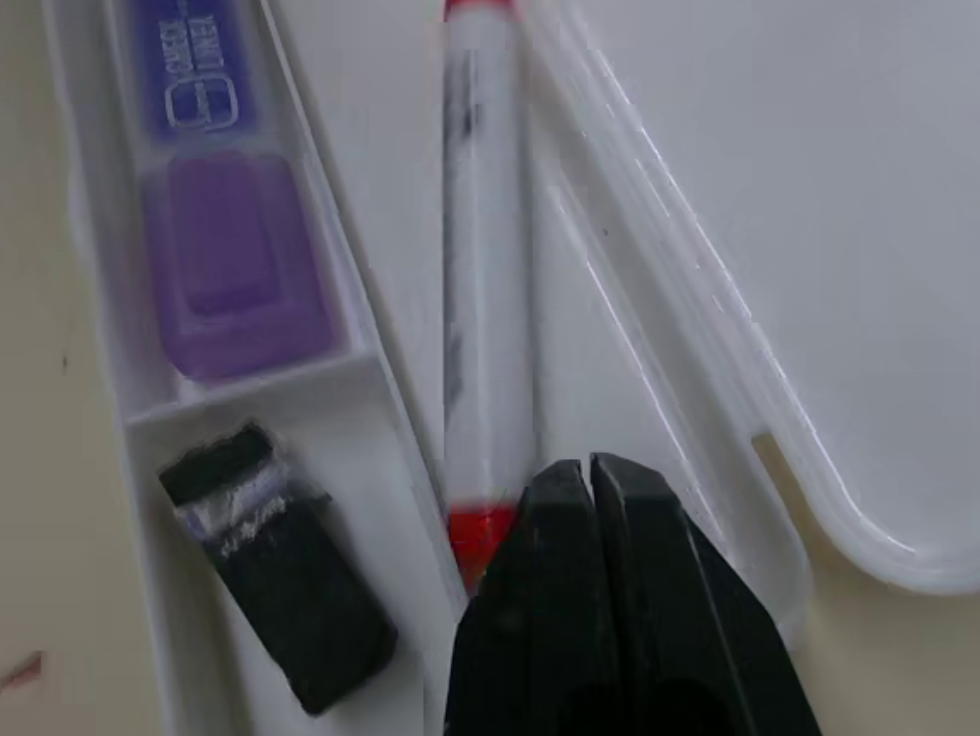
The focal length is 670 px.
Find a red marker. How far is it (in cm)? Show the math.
Pixel: (489, 323)
Edge pixels: (446, 292), (528, 292)
Span in pixels = 528 - 446 = 82 px
True span: about 1.5 cm
Depth = focal length * true span / span in pixels = 670 * 1.5 / 82 = 12.3 cm
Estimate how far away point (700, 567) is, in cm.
7.0
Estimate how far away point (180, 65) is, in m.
0.141
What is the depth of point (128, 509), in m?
0.105
